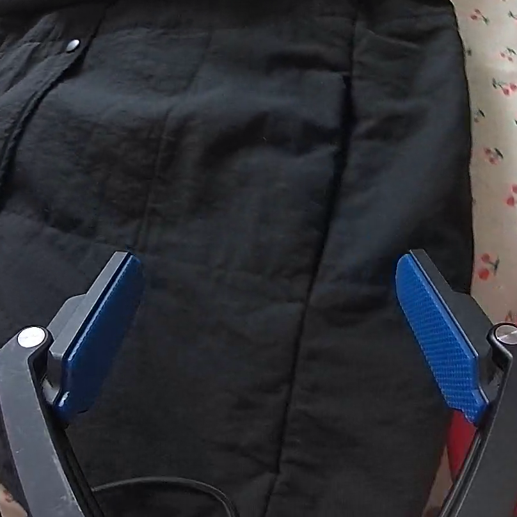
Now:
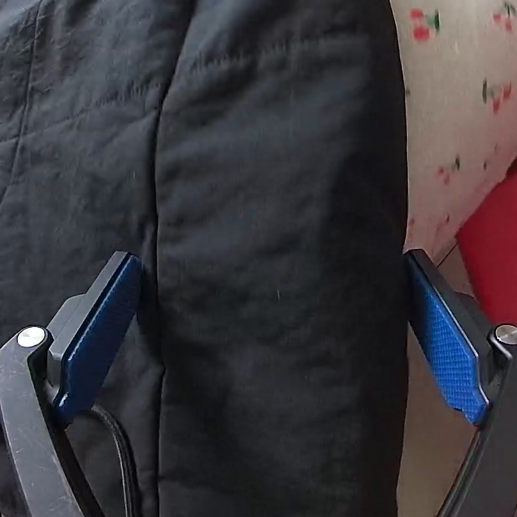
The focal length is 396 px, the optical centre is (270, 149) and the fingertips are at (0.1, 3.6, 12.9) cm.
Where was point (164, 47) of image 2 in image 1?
[310, 246]
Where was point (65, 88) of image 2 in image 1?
[195, 229]
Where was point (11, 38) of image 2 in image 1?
[128, 141]
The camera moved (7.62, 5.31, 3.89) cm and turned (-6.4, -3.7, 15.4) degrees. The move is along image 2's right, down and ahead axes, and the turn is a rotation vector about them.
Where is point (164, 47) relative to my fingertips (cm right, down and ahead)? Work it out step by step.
In image 1: (310, 246)
Lens distortion: small
With the camera's turn undone = (310, 246) rotated by (6.4, 3.7, -15.4) degrees = (353, 184)
Shift in x = 353 - 164 = 189 px
Pixels from centre = 353 - 270 = 83 px
Depth = (focal length * move right - pixels from centre * move ahead) / shift = (396 * 7.62 - 83 * 3.89) / 189 = (3017.52 - 322.87) / 189 = 2694.65 / 189 = 14.3 cm
Right of the camera ~ -4.0 cm
Down from the camera ~ -3.9 cm
From the fingertips = (right, down, depth) - fingertips = (-4.0, -3.9, 14.3) - (0.1, 3.6, 12.9) = (-4.1, -7.5, 1.4) cm
Is that point where the fingertips would close? no
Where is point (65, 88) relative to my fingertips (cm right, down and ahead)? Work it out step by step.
In image 1: (195, 229)
Lens distortion: too large to triangulate
Estimated depth ~ 15.3 cm
Right of the camera ~ -8.8 cm
Down from the camera ~ -2.6 cm
From the fingertips = (right, down, depth) - fingertips = (-8.8, -2.6, 15.3) - (0.1, 3.6, 12.9) = (-8.9, -6.2, 2.4) cm
Is that point where the fingertips would close? no
